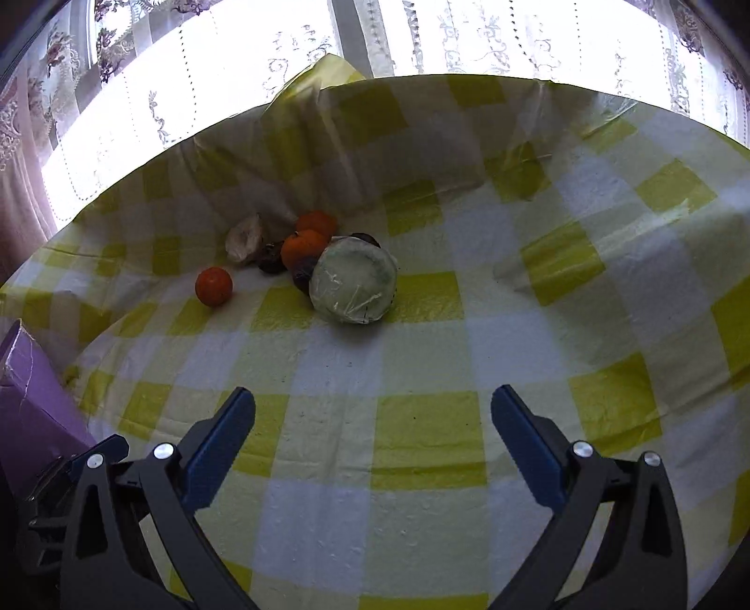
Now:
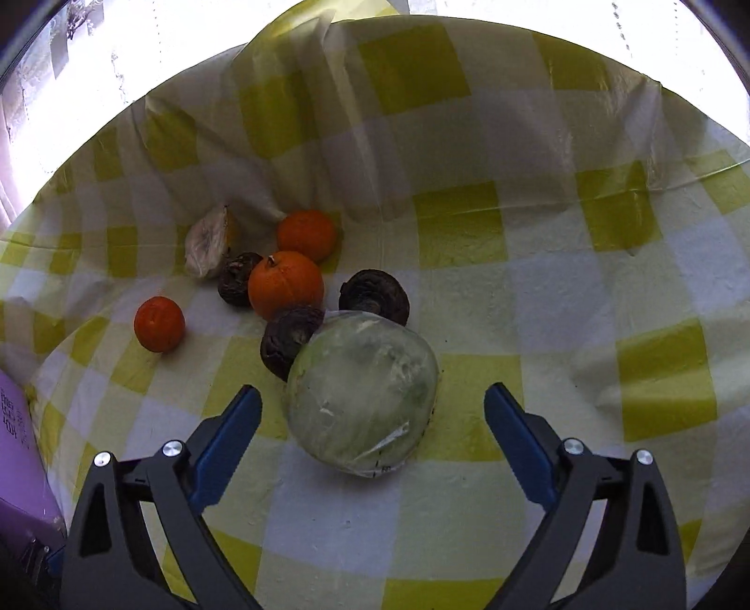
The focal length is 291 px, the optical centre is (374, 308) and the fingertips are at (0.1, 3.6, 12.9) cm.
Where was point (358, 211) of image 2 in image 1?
[347, 210]
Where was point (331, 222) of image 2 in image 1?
[330, 218]
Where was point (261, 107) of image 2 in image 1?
[281, 146]
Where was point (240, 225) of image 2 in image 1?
[267, 228]
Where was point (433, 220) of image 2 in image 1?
[395, 209]
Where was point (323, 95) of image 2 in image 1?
[319, 137]
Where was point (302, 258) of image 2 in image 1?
[315, 233]
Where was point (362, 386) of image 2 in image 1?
[353, 271]
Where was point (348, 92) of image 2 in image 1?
[335, 134]
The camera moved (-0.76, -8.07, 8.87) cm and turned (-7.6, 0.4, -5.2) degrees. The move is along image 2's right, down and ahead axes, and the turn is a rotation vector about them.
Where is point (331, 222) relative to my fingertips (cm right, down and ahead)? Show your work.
In image 1: (330, 218)
Lens distortion: too large to triangulate
Depth by eye: about 19.7 cm
Right of the camera: about -3.0 cm
Down from the camera: about -6.1 cm
From the fingertips = (right, down, depth) - fingertips = (-3.0, -6.1, 19.7) - (0.1, 3.6, 12.9) = (-3.1, -9.7, 6.8) cm
Between the fingers? no
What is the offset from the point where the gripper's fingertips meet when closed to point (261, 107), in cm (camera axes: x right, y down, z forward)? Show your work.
In image 1: (281, 146)
Lens distortion: too large to triangulate
Depth by eye: about 14.7 cm
Right of the camera: about -7.5 cm
Down from the camera: about -13.3 cm
From the fingertips = (right, down, depth) - fingertips = (-7.5, -13.3, 14.7) - (0.1, 3.6, 12.9) = (-7.6, -16.9, 1.8) cm
Between the fingers? no
